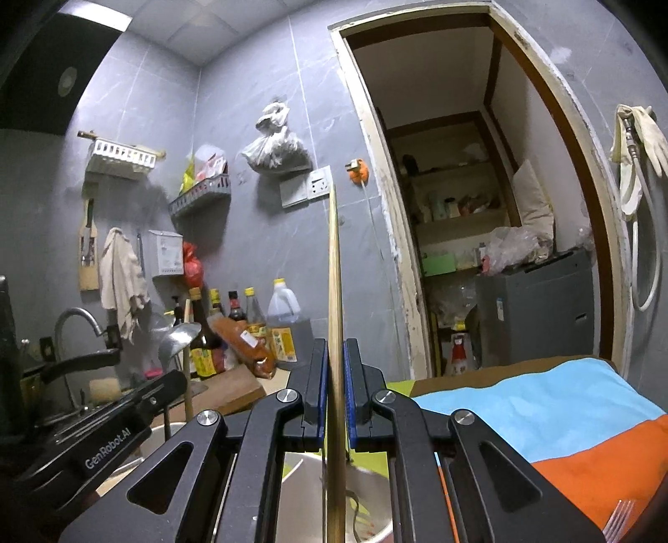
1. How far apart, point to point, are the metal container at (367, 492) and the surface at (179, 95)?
145.0 cm
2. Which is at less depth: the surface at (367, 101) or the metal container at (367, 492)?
the metal container at (367, 492)
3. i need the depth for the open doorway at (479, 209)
162.5 cm
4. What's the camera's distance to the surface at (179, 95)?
83.6 cm
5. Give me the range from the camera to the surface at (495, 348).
102.9 cm
